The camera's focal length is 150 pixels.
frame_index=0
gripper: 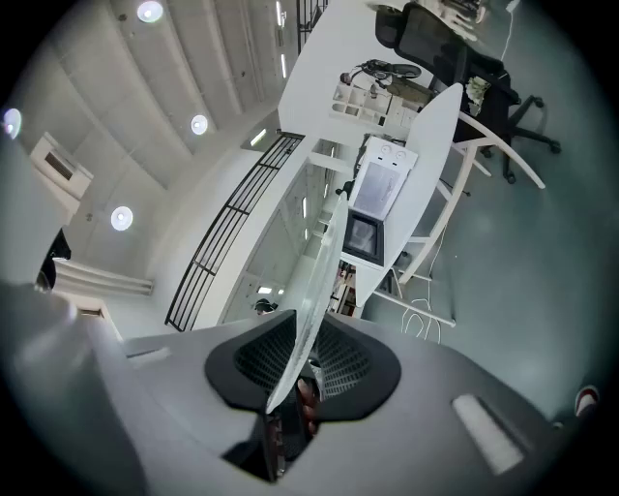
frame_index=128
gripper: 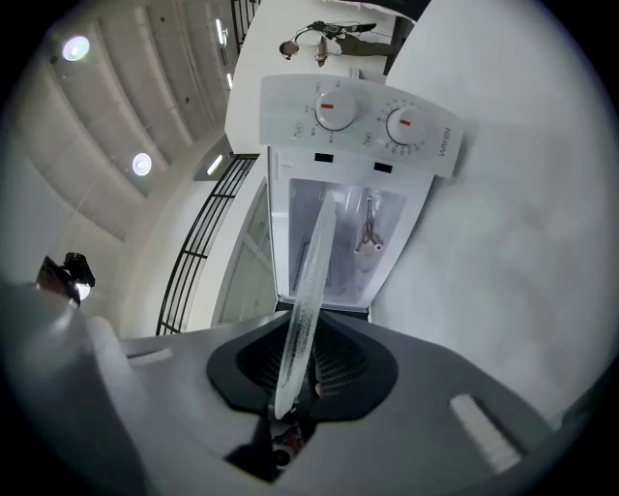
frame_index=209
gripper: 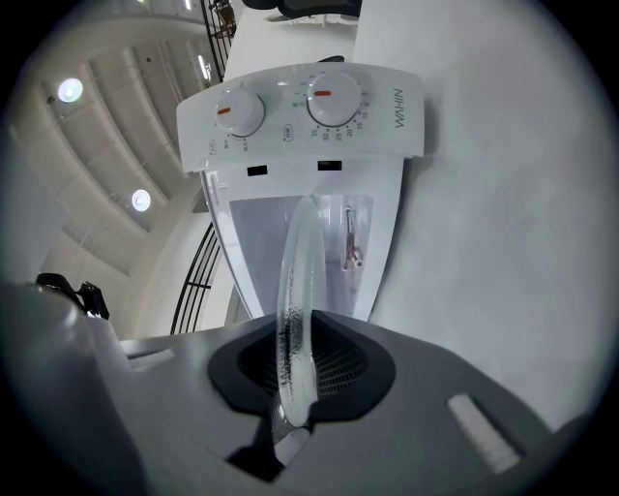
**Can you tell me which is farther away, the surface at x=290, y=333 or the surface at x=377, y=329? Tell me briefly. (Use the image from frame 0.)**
The surface at x=290, y=333 is deeper.

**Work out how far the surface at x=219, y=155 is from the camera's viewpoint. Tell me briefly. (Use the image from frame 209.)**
Looks like 10.8 centimeters.

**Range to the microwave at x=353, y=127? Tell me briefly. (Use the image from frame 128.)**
I'd estimate 11.9 centimeters.

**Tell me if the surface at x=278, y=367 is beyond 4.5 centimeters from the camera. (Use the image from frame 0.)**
yes

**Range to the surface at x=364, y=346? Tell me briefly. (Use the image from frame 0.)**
Estimated at 6.4 centimeters.

